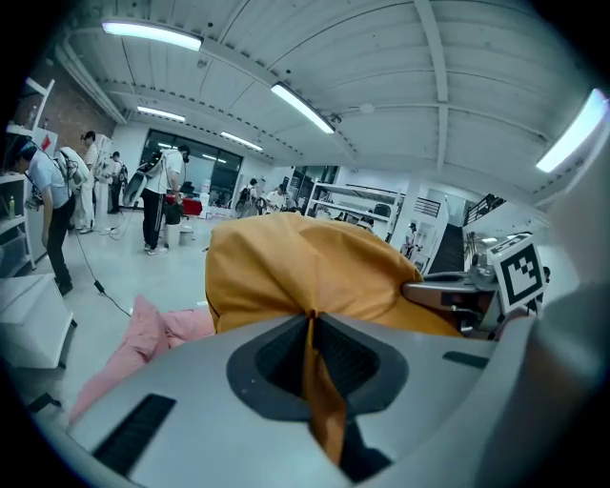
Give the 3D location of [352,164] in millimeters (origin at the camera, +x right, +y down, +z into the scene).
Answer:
(1136, -1995, 3291)

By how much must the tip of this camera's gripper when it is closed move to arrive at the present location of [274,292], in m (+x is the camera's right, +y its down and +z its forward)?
(-0.036, -0.012, 0.006)

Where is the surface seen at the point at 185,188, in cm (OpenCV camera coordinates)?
(-338.1, -152.9, 315.6)

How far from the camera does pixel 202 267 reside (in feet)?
5.70

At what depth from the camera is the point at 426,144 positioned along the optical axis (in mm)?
1721

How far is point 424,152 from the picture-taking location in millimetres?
1953

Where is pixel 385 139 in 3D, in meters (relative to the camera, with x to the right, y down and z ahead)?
(1.459, -1.934, 2.149)

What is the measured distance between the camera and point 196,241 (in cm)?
239.6

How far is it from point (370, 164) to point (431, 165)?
1321 mm

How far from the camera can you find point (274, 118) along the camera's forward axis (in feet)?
8.03

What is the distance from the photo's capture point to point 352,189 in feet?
9.16

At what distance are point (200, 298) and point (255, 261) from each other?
5.282ft

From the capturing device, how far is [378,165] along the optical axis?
279.4 cm

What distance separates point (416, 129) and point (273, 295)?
9.275 feet

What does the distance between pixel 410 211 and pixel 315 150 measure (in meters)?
2.90

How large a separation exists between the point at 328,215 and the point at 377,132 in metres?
2.08

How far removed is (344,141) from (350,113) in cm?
83.8

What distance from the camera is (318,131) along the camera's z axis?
259.2cm

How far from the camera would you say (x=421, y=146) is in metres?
1.83
